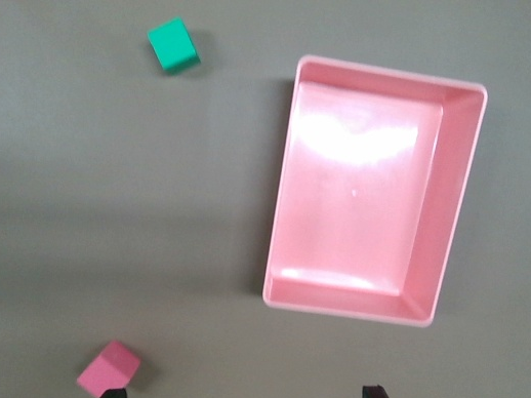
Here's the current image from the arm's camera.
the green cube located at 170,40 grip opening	0.05m
